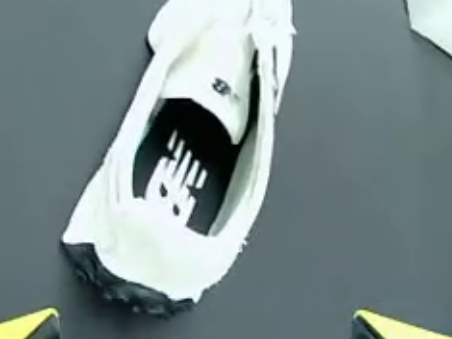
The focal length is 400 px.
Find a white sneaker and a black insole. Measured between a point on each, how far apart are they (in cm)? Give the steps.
White sneaker: at (231, 52), depth ≈ 22.2 cm
Black insole: at (185, 131), depth ≈ 24.6 cm
Difference across the image ≈ 5.1 cm
Depth difference = 24.6 − 22.2 = 2.4 cm
Total distance = √(difference across the image² + depth difference²) = √(5.1² + 2.4²) = 5.6 cm
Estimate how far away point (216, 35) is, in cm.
22.3
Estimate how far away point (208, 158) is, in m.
0.247
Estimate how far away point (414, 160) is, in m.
0.370
